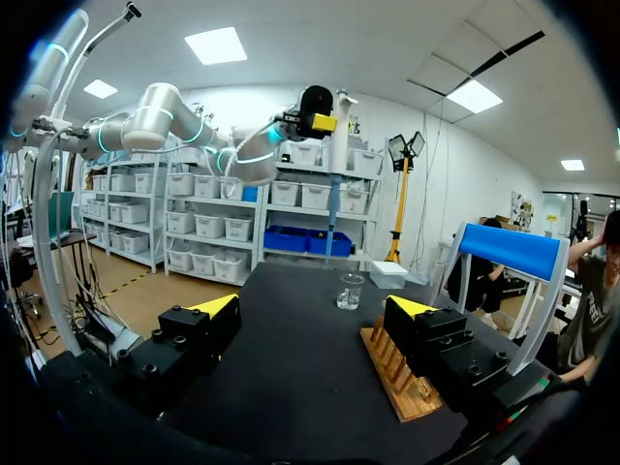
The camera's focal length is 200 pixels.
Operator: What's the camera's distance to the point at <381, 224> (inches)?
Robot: 98.6 inches
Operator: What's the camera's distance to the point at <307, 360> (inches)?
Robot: 11.7 inches
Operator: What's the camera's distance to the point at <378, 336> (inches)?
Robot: 13.5 inches
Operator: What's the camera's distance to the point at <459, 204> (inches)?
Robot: 100.9 inches
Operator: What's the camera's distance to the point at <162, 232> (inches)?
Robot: 84.7 inches
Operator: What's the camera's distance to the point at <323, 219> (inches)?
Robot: 98.7 inches
